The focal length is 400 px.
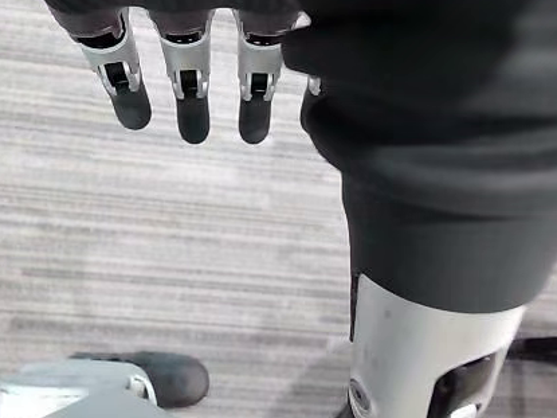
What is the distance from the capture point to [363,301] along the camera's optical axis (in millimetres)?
88

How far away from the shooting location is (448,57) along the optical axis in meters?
0.052

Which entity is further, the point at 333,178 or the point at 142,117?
the point at 333,178

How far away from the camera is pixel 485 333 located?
0.263 ft

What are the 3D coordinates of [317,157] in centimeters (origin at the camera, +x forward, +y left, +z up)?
(66.5, -6.0, 8.0)

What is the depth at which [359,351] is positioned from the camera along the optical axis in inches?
3.78

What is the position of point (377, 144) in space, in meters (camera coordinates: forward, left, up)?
(0.065, -0.015, 0.010)

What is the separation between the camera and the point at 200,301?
21.44 inches

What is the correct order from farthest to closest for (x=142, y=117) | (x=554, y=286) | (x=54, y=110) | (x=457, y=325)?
(x=554, y=286) > (x=54, y=110) > (x=142, y=117) > (x=457, y=325)

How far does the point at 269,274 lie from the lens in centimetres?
58.0

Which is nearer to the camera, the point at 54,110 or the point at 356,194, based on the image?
the point at 356,194

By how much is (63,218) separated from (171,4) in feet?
1.741

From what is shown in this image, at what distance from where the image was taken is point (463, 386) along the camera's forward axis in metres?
0.088

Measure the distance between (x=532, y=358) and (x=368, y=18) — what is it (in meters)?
0.702

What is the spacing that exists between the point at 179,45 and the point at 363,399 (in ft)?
0.437

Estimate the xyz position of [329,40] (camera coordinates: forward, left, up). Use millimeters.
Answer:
(63, -7, 25)

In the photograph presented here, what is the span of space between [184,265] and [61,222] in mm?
183

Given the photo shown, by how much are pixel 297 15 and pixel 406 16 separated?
80 millimetres

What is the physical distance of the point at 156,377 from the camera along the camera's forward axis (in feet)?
1.626

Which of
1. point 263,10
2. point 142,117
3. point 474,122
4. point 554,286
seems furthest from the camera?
point 554,286

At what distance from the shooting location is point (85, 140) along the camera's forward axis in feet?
1.926

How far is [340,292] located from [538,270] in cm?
53.3

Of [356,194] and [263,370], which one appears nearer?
[356,194]
